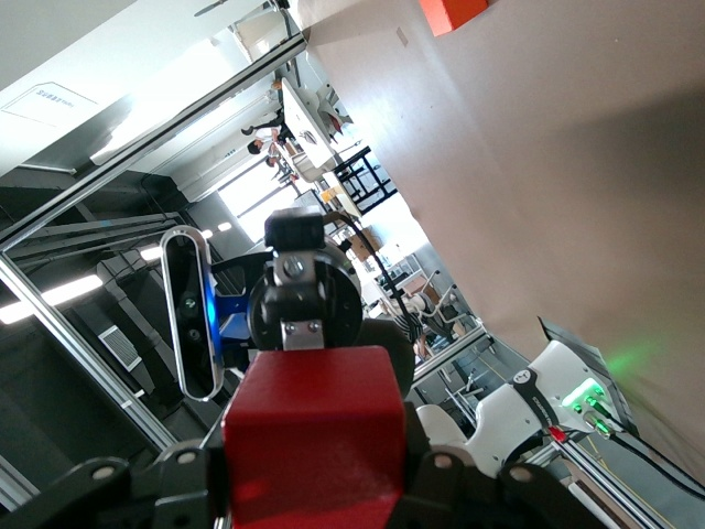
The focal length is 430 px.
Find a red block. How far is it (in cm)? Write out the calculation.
Position in the image: (314, 438)
Endpoints: (225, 442), (405, 436)
Apparent span = sqrt((405 - 225)**2 + (442 - 436)**2) = 180 px
Actual span ~ 5.1 cm
Depth = focal length * actual span / apparent span = 430 * 5.1 / 180 = 12.2 cm
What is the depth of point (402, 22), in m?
0.678
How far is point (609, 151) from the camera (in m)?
0.438
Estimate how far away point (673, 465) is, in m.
0.765
